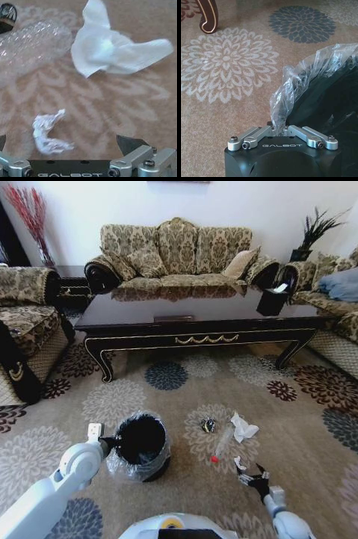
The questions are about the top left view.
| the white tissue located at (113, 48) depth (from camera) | 14.3 inches |
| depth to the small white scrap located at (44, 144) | 9.1 inches |
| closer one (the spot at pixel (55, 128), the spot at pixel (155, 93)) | The spot at pixel (55, 128) |
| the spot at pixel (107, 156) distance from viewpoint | 9.6 inches |
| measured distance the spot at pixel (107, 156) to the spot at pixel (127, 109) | 3.2 inches |
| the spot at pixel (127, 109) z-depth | 12.1 inches |
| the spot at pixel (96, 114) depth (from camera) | 11.4 inches |
